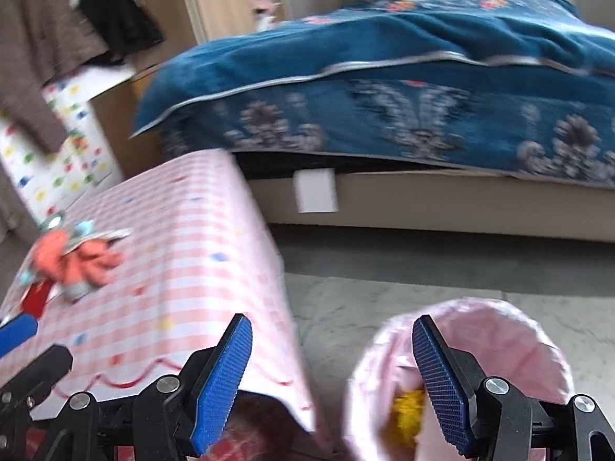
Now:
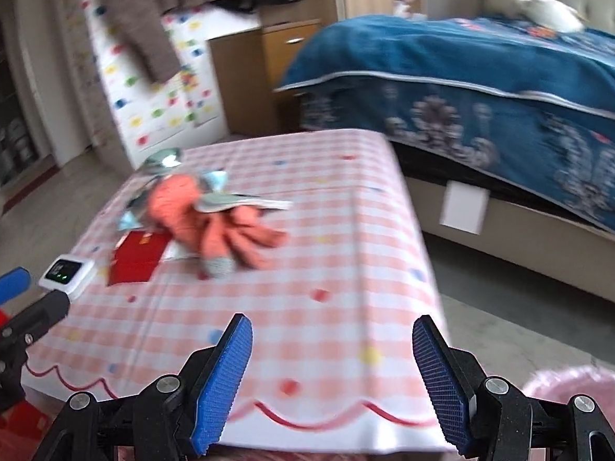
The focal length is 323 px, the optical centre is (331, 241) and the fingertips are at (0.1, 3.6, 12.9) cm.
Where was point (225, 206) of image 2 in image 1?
[77, 245]
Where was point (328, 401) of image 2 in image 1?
[137, 364]
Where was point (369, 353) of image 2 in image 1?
[164, 323]
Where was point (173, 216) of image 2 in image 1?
[51, 264]
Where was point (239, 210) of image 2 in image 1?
[86, 245]
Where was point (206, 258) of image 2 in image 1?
[67, 287]
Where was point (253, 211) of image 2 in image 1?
[101, 244]
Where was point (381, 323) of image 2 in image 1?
[176, 299]
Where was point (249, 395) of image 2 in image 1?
[94, 371]
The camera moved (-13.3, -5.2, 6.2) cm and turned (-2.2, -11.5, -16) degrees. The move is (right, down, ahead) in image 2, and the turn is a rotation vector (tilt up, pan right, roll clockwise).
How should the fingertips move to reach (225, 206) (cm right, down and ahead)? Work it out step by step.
In image 1: (77, 245)
Lens distortion: too large to triangulate
Estimated depth ~ 29.2 cm
Right of the camera ~ -10.0 cm
Down from the camera ~ -3.3 cm
From the fingertips = (right, down, depth) - fingertips = (-10.0, -3.3, 29.2) - (0.1, 3.6, 12.9) = (-10.1, -6.9, 16.3) cm
Would closing now pinch that exact spot? no
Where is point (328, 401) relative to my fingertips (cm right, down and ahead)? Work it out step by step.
In image 1: (137, 364)
Lens distortion: too large to triangulate
Estimated depth ~ 18.9 cm
Right of the camera ~ -0.2 cm
Down from the camera ~ 10.3 cm
From the fingertips = (right, down, depth) - fingertips = (-0.2, 10.3, 18.9) - (0.1, 3.6, 12.9) = (-0.3, 6.7, 6.0) cm
Would closing now pinch that exact spot? no
